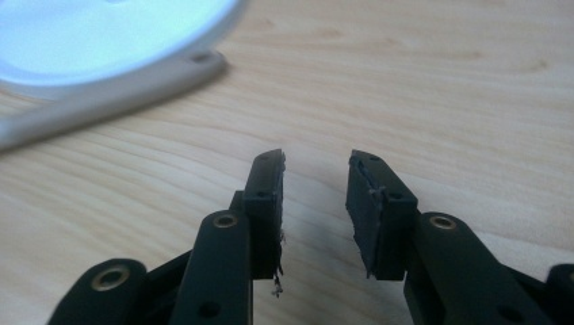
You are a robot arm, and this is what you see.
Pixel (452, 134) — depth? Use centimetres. Estimated at 14.3 centimetres.
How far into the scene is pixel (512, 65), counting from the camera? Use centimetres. About 16.5 centimetres.
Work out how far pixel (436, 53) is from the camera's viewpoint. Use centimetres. 17.6 centimetres or so.
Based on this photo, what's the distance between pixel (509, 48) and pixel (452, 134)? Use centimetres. Just about 7.9 centimetres.
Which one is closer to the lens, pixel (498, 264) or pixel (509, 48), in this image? Pixel (498, 264) is nearer the lens.
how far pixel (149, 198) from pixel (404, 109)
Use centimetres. 13.6 centimetres or so.
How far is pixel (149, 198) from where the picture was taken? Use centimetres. Roughly 14.0 centimetres.
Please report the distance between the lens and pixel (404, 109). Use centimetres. I'd estimate 15.5 centimetres.
